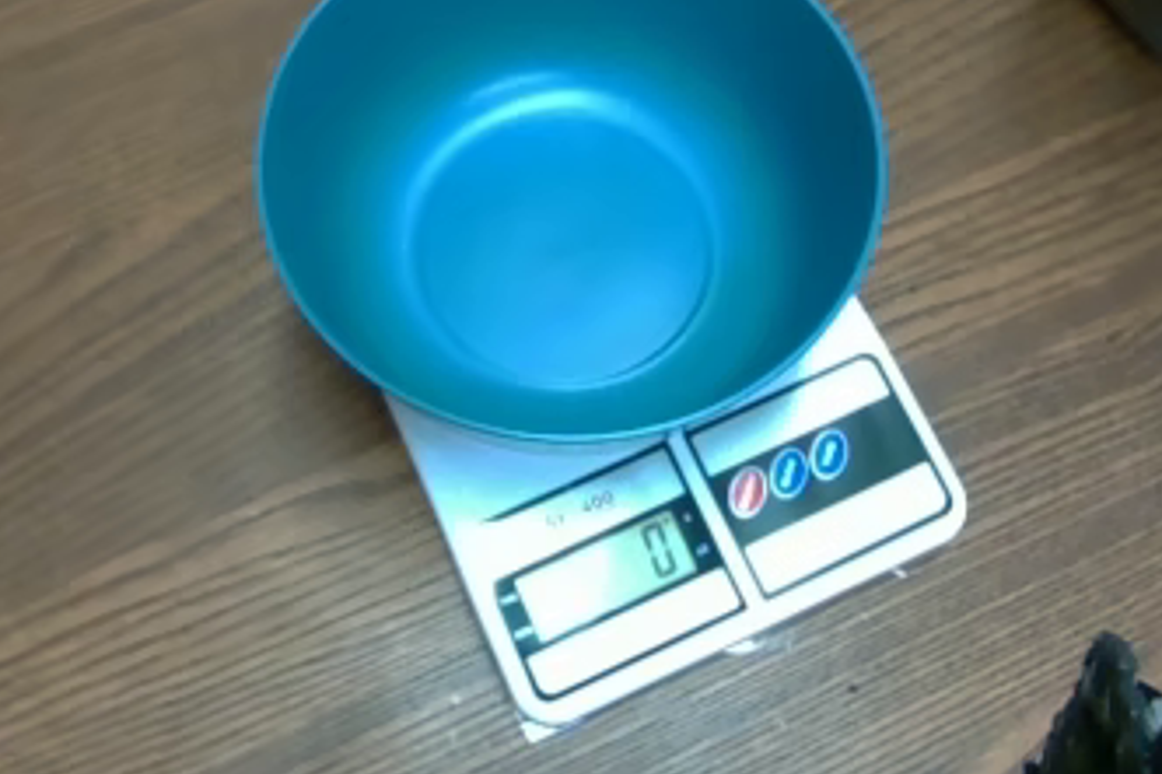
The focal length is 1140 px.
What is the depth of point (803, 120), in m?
0.33
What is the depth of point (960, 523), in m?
0.35
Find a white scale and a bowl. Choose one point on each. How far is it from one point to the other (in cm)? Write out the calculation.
White scale: at (645, 548), depth ≈ 34.3 cm
Bowl: at (568, 166), depth ≈ 37.2 cm
Offset in the image plane ≈ 12.1 cm
Depth offset = 37.2 - 34.3 = 2.9 cm
Distance = sqrt(offset in the image plane^2 + depth offset^2) = sqrt(12.1^2 + 2.9^2) = 12.4 cm
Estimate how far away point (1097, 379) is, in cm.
38.2
